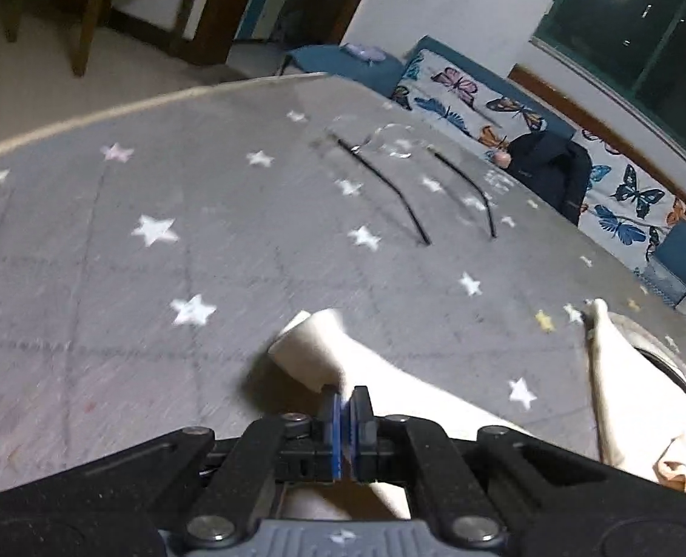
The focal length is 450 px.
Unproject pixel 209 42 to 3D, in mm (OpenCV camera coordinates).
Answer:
(-776, -1378, 2301)

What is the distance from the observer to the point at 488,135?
65.32 inches

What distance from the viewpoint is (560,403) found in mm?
274

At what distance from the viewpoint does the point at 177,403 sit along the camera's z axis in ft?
0.561

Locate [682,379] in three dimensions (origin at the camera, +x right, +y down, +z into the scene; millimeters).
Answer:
(402, 118, 415)

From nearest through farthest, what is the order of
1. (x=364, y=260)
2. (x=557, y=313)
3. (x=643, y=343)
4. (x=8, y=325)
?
(x=8, y=325) → (x=364, y=260) → (x=557, y=313) → (x=643, y=343)

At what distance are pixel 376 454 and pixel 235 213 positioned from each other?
21.4cm

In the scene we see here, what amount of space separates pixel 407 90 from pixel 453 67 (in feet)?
0.803

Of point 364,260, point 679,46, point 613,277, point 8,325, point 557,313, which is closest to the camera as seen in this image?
point 8,325

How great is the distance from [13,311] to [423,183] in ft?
1.252

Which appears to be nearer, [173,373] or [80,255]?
[173,373]

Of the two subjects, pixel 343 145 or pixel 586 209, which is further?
pixel 586 209

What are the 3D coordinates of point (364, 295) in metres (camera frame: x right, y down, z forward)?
(0.013, 0.010, 0.275)

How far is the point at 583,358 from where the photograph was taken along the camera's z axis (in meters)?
0.333

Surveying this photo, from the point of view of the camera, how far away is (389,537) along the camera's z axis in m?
0.058

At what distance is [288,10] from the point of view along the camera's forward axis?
3.074 m

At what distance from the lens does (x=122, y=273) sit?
0.682 ft

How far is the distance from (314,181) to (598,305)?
0.926 ft

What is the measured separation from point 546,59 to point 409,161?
2.230 m

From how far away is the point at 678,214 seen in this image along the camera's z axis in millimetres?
1553

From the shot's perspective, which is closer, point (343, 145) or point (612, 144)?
point (343, 145)

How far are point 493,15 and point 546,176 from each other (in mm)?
886

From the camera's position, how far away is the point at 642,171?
1.559 m
